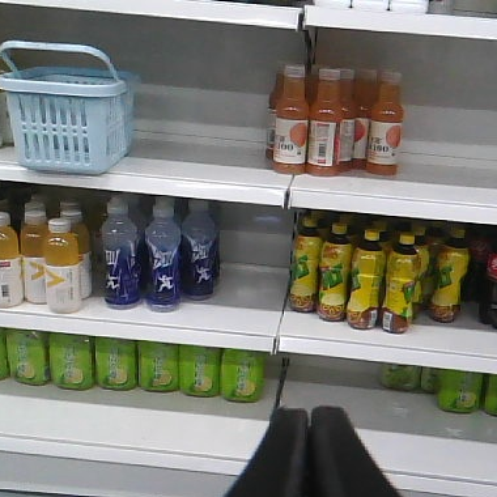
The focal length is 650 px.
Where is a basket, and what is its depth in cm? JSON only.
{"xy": [64, 117], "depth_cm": 109.2}
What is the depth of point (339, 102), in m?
1.227
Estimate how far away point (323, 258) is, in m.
1.309
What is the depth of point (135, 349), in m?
1.484
